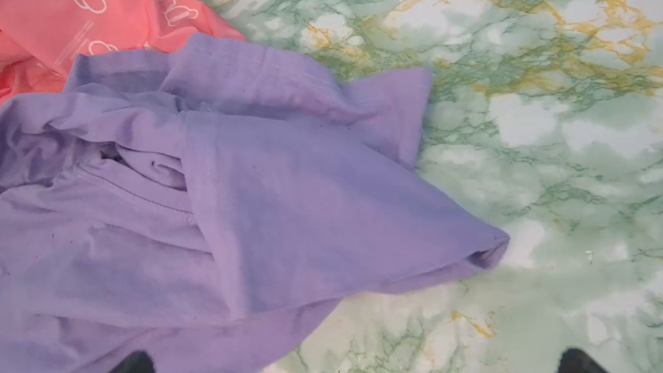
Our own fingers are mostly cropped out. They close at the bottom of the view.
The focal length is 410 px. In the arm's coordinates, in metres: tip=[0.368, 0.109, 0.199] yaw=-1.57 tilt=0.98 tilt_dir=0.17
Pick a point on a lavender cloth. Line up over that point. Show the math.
Lavender cloth: at (183, 202)
Going straight down, the gripper lands at: (418, 370)
Offset right in the picture ≈ -0.155 m
Offset up in the picture ≈ 0.101 m
Picture right, in the arm's axes = (cos(yaw), sin(yaw)) = (cos(-1.57), sin(-1.57)) = (0.001, -1.000)
Picture up, in the arm's axes = (-sin(yaw), cos(yaw)) = (1.000, 0.001)
Move = offset right × picture right + offset up × picture up = -0.155 × (0.001, -1.000) + 0.101 × (1.000, 0.001) = (0.101, 0.155) m
Target = tip + move = (0.368, 0.109) + (0.101, 0.155) = (0.469, 0.264) m
Length of the move = √(0.101² + 0.155²) = 0.185 m
Lined up before the move (within 0.02 m)? 0.185 ≥ 0.02, so no
